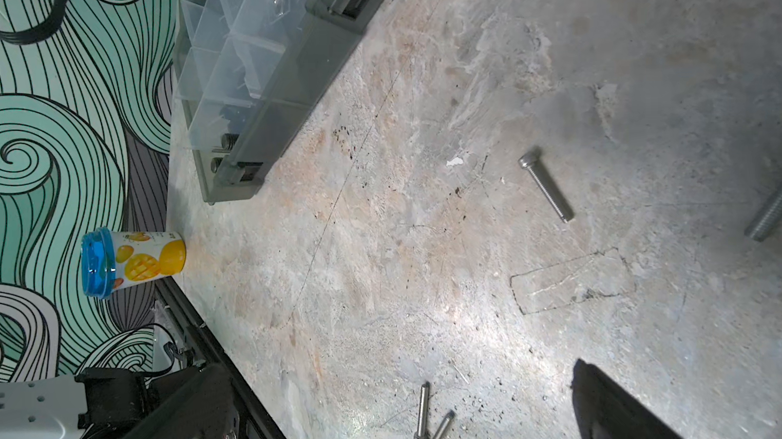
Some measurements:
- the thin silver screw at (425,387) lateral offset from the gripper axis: Right 21mm.
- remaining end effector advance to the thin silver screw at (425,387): 81mm.
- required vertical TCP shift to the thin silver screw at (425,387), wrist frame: Down 114mm.
